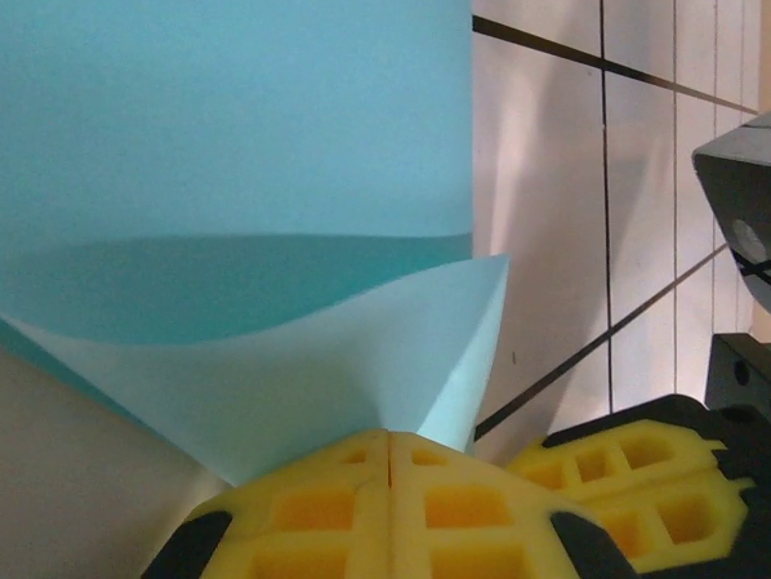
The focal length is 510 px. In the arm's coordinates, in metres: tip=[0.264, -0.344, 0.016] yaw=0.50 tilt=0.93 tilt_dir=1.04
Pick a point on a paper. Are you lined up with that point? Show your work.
Paper: at (223, 128)
Where the gripper would land, going straight down: (357, 449)
Offset right in the picture ~ -0.029 m
Offset up in the picture ~ 0.056 m
Picture right, in the arm's axes = (cos(yaw), sin(yaw)) = (cos(0.50), sin(0.50)) = (0.878, 0.479)
Picture up, in the arm's axes = (-sin(yaw), cos(yaw)) = (-0.479, 0.878)
Move = offset right * picture right + offset up * picture up = -0.029 * (0.878, 0.479) + 0.056 * (-0.479, 0.878) = (-0.052, 0.035) m
Goal = tip + move = (0.264, -0.344) + (-0.052, 0.035) = (0.212, -0.309) m
Distance to move = sqrt((-0.052)**2 + 0.035**2) = 0.063 m
Lined up (within 0.02 m)? 0.063 >= 0.02, so no
